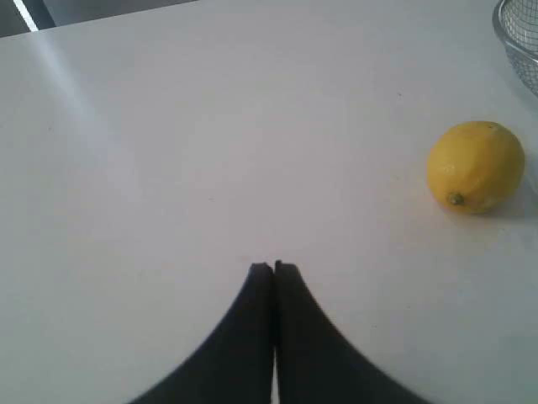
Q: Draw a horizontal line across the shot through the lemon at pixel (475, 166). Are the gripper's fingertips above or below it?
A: Below.
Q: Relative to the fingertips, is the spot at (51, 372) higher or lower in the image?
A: Lower.
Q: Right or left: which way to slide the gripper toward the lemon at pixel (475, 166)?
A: Right.
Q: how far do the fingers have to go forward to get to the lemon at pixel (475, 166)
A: 13.3 cm.
